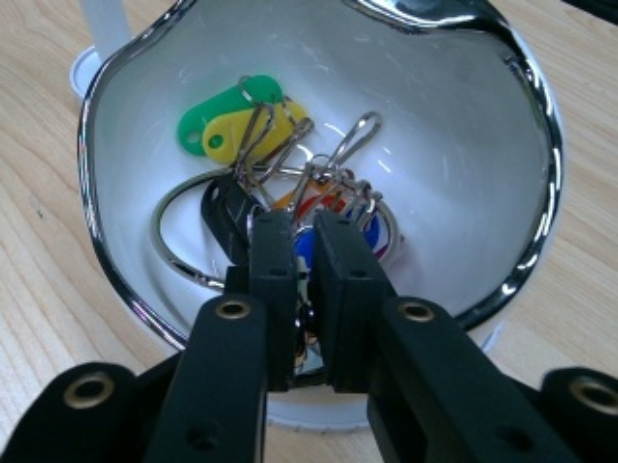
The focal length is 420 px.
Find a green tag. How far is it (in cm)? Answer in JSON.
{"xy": [255, 89], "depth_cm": 17.1}
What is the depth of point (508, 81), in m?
0.104
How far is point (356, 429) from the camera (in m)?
0.159
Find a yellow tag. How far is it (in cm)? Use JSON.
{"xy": [224, 130], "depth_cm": 17.3}
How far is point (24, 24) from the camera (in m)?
0.279
